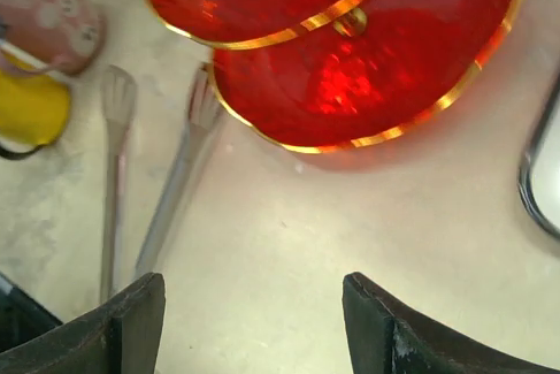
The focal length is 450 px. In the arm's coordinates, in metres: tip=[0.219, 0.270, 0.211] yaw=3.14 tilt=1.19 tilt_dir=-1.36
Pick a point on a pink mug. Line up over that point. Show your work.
Pink mug: at (51, 21)
Going straight down, the gripper lands at: (387, 315)
Error right in the picture ~ -0.287 m
Error up in the picture ~ 0.292 m
Picture right, in the arm's axes = (cos(yaw), sin(yaw)) = (cos(3.14), sin(3.14)) = (-1.000, 0.002)
Picture up, in the arm's axes = (-sin(yaw), cos(yaw)) = (-0.002, -1.000)
Move = error right * picture right + error up * picture up = -0.287 * (-1.000, 0.002) + 0.292 * (-0.002, -1.000) = (0.286, -0.293) m
New position = tip + move = (0.219, 0.270) + (0.286, -0.293) = (0.505, -0.023) m
Distance to move = sqrt(0.286**2 + (-0.293)**2) = 0.409 m
Lined up before moving (within 0.02 m)? 0.409 >= 0.02, so no
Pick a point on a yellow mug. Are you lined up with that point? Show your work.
Yellow mug: at (25, 107)
Going straight down, the gripper lands at: (387, 315)
Error right in the picture ~ -0.332 m
Error up in the picture ~ 0.216 m
Picture right, in the arm's axes = (cos(yaw), sin(yaw)) = (cos(3.14), sin(3.14)) = (-1.000, 0.002)
Picture up, in the arm's axes = (-sin(yaw), cos(yaw)) = (-0.002, -1.000)
Move = error right * picture right + error up * picture up = -0.332 * (-1.000, 0.002) + 0.216 * (-0.002, -1.000) = (0.332, -0.217) m
New position = tip + move = (0.219, 0.270) + (0.332, -0.217) = (0.551, 0.053) m
Distance to move = sqrt(0.332**2 + (-0.217)**2) = 0.397 m
Lined up (within 0.02 m)? 0.397 >= 0.02, so no
